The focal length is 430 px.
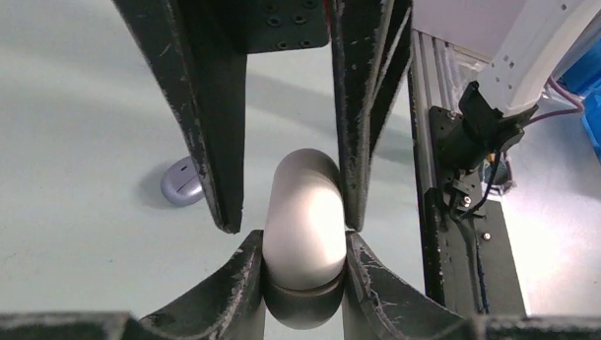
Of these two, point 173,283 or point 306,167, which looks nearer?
point 306,167

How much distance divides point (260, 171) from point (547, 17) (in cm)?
34.5

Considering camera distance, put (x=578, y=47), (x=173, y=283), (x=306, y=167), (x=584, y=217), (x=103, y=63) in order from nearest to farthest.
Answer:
(x=306, y=167), (x=173, y=283), (x=103, y=63), (x=584, y=217), (x=578, y=47)

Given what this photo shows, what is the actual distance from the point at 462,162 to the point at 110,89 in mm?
479

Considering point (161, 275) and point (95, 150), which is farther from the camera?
point (95, 150)

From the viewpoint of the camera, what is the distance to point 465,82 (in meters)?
0.773

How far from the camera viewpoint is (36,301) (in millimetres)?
368

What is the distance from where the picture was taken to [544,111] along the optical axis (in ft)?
2.661

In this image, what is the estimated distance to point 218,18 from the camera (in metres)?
0.161

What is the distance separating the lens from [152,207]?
1.484 feet

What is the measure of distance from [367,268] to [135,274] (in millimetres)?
355

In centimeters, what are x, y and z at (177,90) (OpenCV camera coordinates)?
(-3.8, -2.5, 13.3)

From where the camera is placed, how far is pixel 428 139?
651 millimetres

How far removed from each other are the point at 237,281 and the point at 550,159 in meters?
0.778

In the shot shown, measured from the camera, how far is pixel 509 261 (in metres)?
0.555

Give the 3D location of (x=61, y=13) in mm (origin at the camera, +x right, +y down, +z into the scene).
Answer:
(-315, -206, 572)

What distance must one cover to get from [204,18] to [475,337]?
0.135m

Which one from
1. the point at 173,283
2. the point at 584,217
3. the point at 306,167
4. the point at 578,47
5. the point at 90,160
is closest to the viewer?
the point at 306,167

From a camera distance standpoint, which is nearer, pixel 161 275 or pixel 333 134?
pixel 161 275

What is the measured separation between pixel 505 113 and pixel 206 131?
1.534 feet

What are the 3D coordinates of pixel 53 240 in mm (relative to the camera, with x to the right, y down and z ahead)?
(-233, 67, 402)

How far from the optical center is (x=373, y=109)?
0.511 ft

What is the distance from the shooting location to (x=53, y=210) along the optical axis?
419 mm
